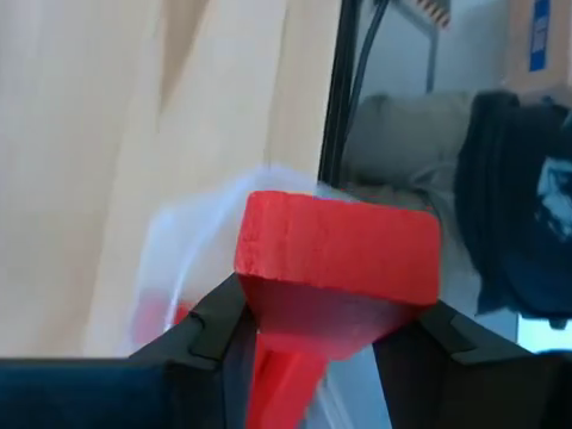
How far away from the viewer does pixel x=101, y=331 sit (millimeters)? 188 millimeters.
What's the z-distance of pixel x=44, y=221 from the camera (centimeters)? 17.1 centimeters.
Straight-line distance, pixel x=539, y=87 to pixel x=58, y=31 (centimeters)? 308.6 centimeters.
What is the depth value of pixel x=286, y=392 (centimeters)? 22.2 centimeters.
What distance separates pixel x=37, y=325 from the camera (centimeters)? 17.0 centimeters.
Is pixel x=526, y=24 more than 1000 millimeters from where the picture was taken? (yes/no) Yes.
